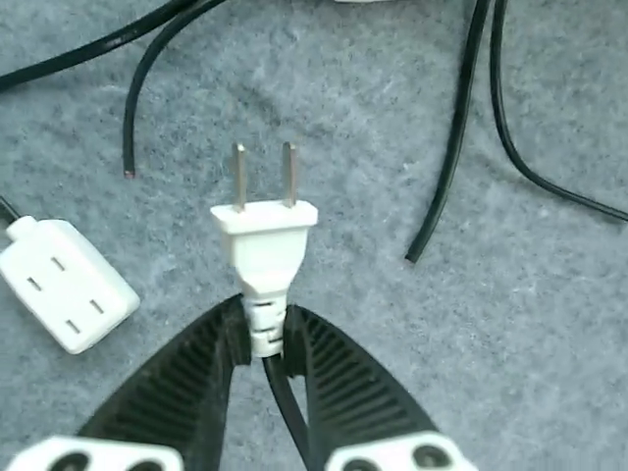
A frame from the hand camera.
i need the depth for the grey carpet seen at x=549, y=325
Approximately 20.7 cm.
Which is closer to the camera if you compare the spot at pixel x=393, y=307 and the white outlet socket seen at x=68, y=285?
The white outlet socket seen at x=68, y=285 is nearer.
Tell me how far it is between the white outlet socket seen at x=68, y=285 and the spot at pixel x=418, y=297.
Straight line: 14.9 cm.
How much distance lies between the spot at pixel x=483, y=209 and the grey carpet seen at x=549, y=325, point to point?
Looks like 6.2 cm.
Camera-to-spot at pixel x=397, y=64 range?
That's 20.3 cm.
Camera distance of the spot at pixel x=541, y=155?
About 20.6 cm from the camera.
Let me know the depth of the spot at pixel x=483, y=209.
20.6 cm or so.
